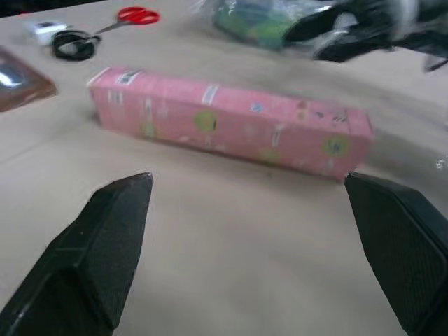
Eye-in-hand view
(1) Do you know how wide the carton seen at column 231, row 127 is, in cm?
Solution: Approx. 6.5cm
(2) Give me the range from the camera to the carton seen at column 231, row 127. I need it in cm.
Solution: Approx. 25.5cm
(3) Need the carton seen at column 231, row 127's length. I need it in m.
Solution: Approx. 0.266m
